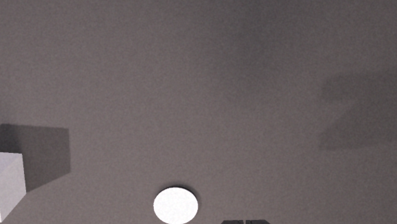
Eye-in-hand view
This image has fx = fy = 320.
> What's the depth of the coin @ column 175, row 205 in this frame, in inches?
7.3 inches.
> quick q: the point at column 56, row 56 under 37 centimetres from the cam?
Yes.
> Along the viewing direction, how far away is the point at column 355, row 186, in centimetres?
18.4 centimetres.
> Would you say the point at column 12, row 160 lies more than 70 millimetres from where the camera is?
Yes.
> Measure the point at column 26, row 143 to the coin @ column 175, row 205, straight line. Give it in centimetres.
8.7 centimetres.
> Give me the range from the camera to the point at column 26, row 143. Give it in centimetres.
17.5 centimetres.
